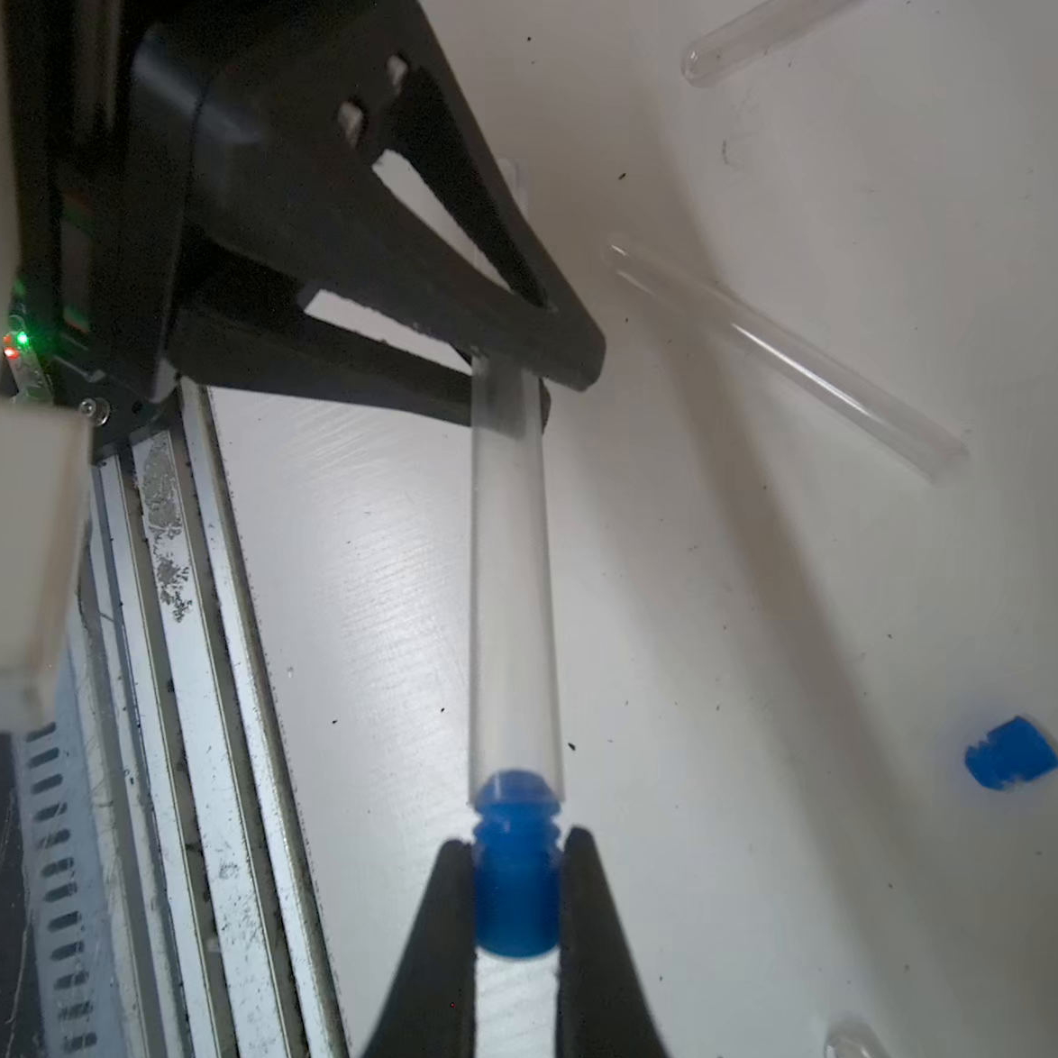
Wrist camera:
The vector from the blue stopper at (517, 858) to the tube at (914, 437) has a length of 21 cm.
In the comparison between the tube at (914, 437) and the blue stopper at (517, 858), the closer to the camera is the blue stopper.
